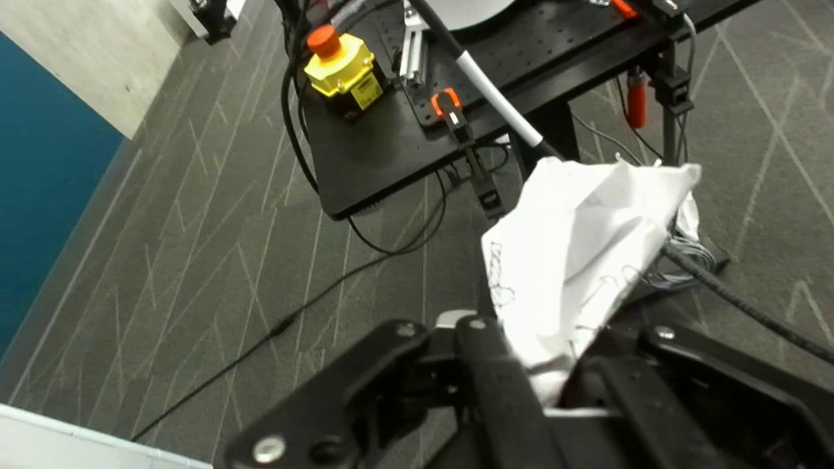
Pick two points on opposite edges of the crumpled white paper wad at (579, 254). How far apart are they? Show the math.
True size ≈ 4.1 cm
Edge pixels: (517, 205), (629, 293)
Apparent size = √((629 − 517)² + (293 − 205)²) = 142 px
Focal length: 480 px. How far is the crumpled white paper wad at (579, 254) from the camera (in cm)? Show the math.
Distance from the camera = focal length × true size ÷ apparent size = 480 × 4.1 ÷ 142 = 13.9 cm
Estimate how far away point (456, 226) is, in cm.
142.4
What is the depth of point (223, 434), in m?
1.35
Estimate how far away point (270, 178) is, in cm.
193.1
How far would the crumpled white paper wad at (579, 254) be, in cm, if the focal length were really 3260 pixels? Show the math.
Distance from the camera = focal length × true size ÷ apparent size = 3260 × 4.1 ÷ 142 = 94.1 cm
